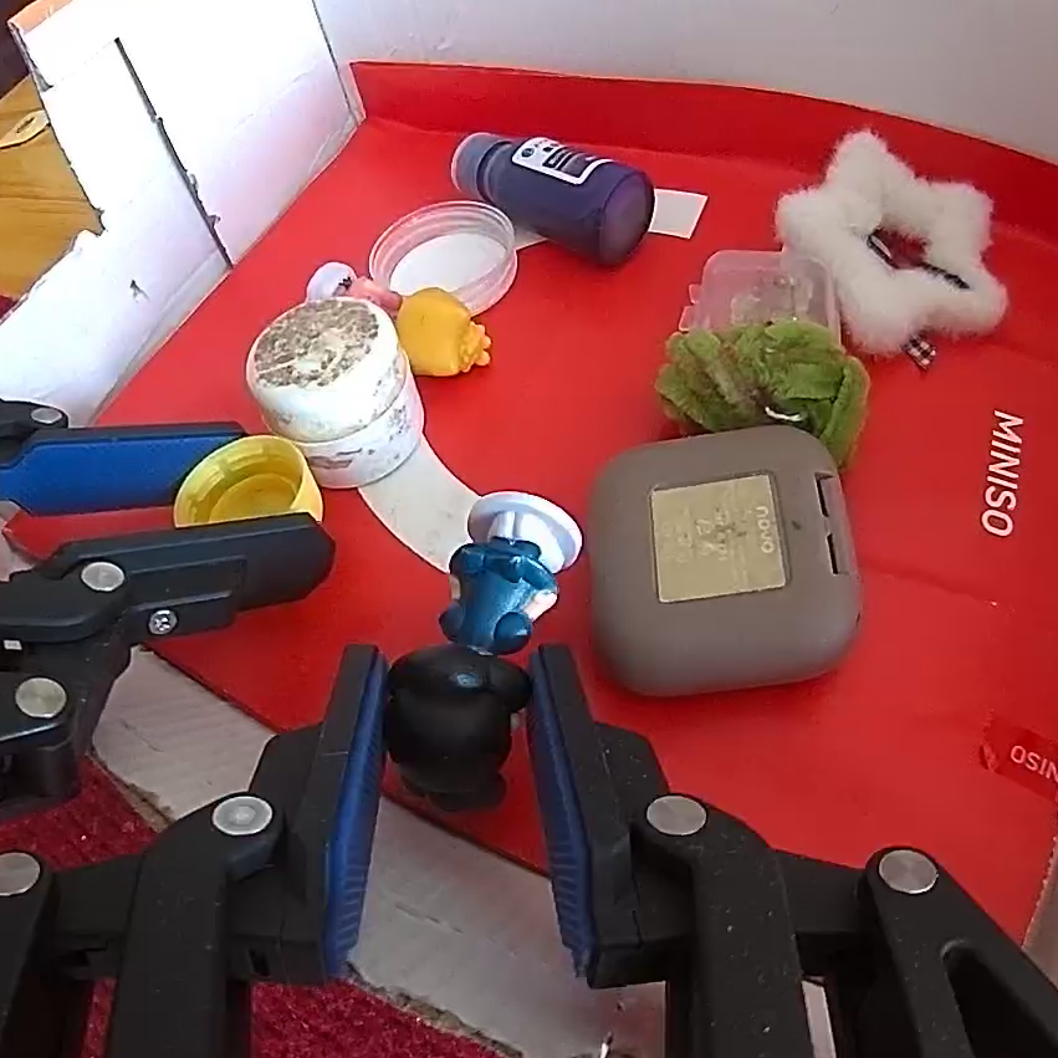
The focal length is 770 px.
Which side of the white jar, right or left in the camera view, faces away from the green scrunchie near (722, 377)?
left

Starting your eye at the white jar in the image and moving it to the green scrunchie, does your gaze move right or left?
right

